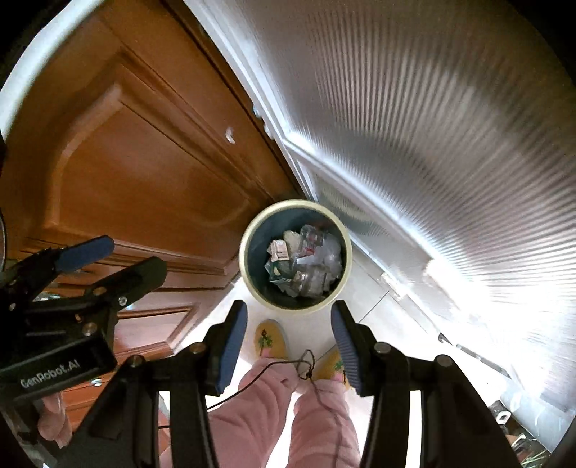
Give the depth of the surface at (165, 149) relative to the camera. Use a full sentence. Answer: The distance from the camera to the surface at (165, 149) is 21.5 centimetres.
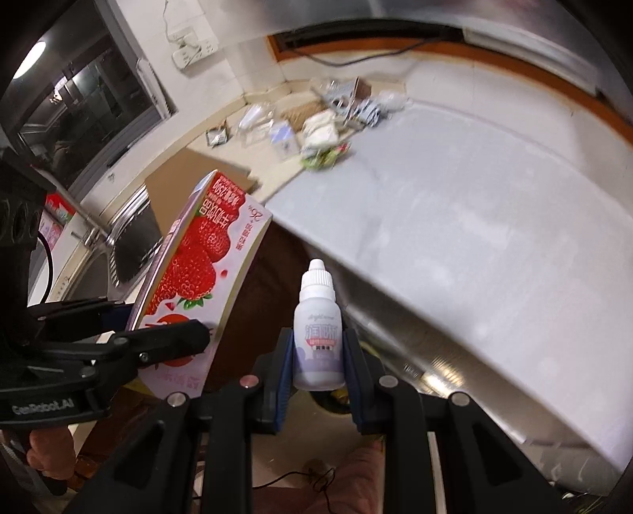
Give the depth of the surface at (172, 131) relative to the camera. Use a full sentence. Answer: The distance from the camera to the surface at (172, 131) is 56.7 centimetres.
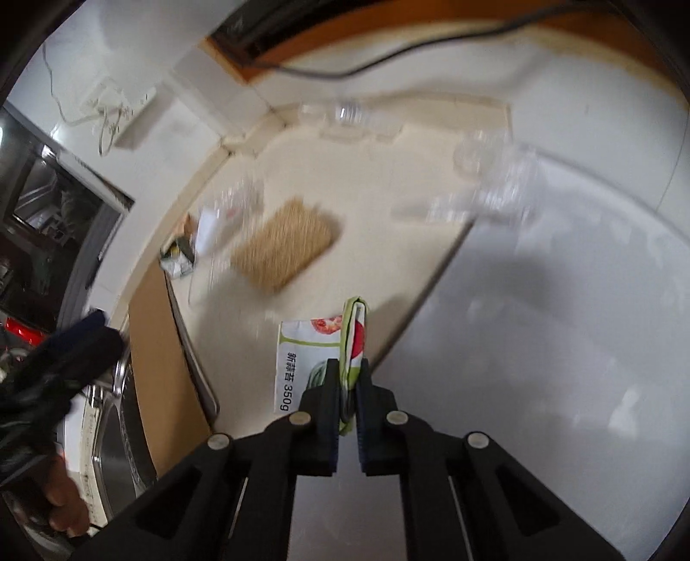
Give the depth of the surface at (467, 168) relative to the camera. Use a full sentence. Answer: The distance from the camera to the surface at (467, 168) is 19.4 centimetres.
